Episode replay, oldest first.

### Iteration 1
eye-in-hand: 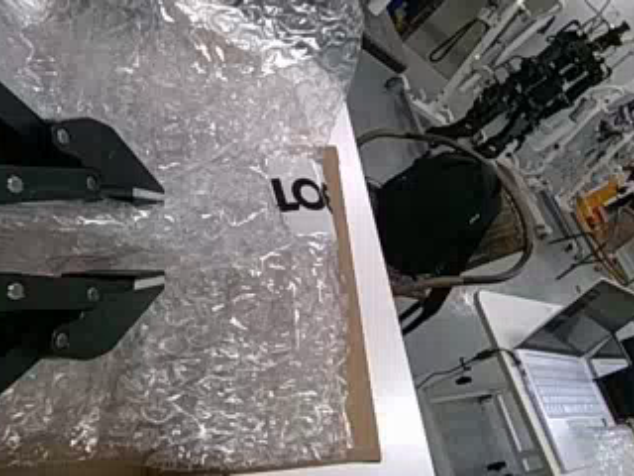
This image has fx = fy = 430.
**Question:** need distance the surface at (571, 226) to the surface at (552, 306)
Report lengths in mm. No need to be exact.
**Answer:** 4138 millimeters.

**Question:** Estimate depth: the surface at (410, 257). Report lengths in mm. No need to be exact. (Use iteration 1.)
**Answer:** 1261 millimeters.

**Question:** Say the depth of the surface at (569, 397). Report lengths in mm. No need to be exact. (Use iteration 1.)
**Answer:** 934 millimeters.


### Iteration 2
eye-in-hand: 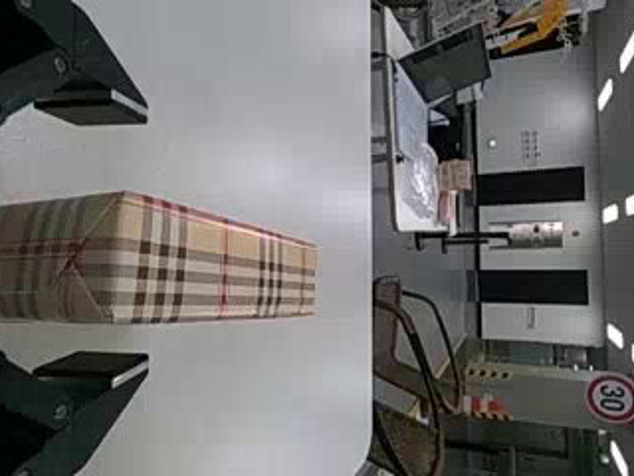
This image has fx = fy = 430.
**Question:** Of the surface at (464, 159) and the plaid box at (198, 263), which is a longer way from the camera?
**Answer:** The surface at (464, 159).

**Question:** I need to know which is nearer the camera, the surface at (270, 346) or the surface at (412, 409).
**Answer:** The surface at (270, 346).

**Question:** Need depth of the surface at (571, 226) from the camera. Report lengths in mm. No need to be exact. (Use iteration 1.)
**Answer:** 4688 millimeters.

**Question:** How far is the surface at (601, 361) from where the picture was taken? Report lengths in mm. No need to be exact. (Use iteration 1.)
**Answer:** 1103 millimeters.


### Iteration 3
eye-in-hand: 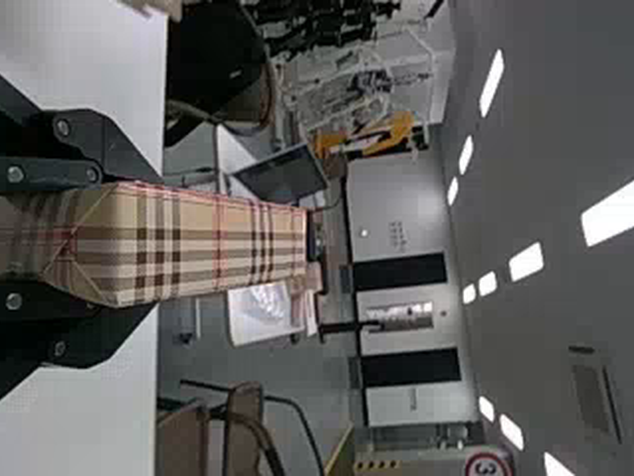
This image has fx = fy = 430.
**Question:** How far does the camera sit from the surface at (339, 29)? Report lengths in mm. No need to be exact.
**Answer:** 3108 millimeters.


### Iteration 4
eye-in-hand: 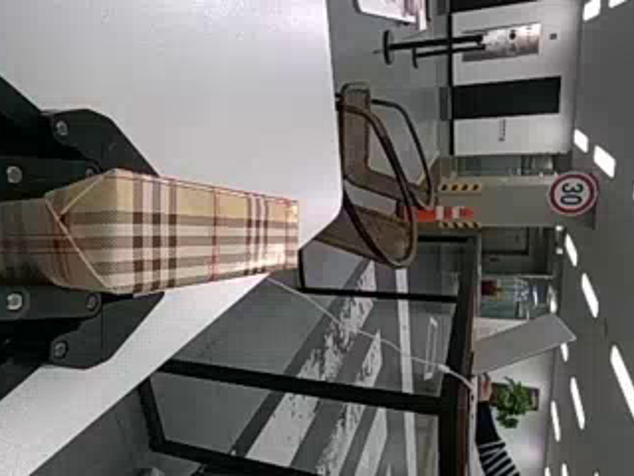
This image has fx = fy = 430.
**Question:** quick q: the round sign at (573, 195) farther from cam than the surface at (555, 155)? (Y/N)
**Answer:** N.

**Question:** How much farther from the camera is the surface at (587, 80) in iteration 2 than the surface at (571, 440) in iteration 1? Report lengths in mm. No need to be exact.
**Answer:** 7551 millimeters.

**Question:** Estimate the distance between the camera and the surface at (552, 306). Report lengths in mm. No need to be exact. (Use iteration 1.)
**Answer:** 1195 millimeters.

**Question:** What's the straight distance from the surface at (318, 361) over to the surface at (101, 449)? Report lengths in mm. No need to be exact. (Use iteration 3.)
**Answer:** 5614 millimeters.

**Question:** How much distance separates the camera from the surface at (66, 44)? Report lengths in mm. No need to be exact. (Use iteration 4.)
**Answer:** 220 millimeters.

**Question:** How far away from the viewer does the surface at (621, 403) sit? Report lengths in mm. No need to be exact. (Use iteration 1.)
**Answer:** 1112 millimeters.

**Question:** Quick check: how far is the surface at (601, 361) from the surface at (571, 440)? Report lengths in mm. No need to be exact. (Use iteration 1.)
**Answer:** 363 millimeters.

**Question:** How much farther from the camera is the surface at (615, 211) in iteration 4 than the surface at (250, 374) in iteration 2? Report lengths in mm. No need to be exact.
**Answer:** 5517 millimeters.

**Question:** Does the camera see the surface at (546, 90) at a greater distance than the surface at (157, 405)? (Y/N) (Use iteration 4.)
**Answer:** Y.

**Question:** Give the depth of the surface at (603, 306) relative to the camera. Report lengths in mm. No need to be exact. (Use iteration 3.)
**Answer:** 3235 millimeters.

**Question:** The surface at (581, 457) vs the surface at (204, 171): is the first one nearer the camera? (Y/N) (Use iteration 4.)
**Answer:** N.

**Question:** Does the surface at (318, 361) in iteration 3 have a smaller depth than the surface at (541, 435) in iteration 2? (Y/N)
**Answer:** Y.

